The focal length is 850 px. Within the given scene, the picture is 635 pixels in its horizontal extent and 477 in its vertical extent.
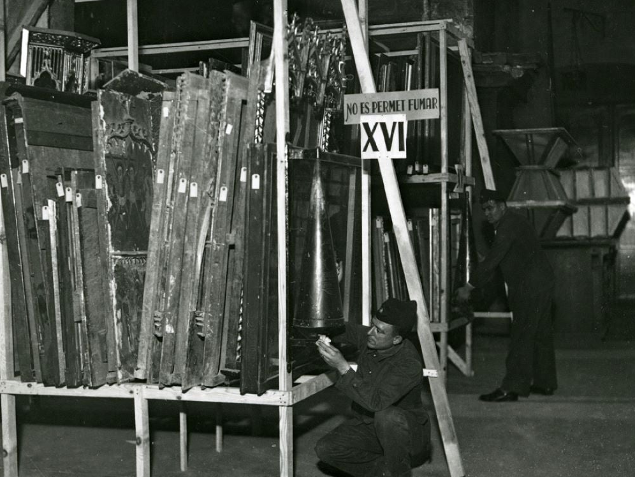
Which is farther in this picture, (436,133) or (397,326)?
(436,133)

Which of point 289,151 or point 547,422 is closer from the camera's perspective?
point 289,151

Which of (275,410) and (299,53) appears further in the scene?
(275,410)

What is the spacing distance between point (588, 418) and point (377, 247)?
2244 mm

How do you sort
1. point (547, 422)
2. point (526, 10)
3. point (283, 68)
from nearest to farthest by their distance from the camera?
point (283, 68) → point (547, 422) → point (526, 10)

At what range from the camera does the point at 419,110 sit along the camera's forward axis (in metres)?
4.67

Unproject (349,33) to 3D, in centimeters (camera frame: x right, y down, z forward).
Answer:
(18, -115, 480)

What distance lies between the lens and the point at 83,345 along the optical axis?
4736 millimetres

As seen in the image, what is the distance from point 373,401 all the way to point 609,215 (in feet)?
29.8

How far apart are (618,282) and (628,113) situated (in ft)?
8.52

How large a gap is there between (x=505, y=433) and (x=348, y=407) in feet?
4.94

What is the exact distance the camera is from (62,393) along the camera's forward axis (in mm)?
4784

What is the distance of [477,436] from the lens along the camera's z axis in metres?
6.10

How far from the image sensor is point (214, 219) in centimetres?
458

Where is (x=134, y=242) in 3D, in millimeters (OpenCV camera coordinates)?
(-1055, 26, 4891)

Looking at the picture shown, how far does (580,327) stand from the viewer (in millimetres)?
11180

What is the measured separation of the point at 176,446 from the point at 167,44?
358 cm

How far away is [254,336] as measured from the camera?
14.5 ft

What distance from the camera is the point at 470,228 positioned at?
27.5 ft

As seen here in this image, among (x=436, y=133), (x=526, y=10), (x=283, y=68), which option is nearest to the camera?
(x=283, y=68)

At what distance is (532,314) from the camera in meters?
7.62

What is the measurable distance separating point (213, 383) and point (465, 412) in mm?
2986

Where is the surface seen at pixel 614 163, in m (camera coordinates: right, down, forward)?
(4.55, -1.15, 13.11)
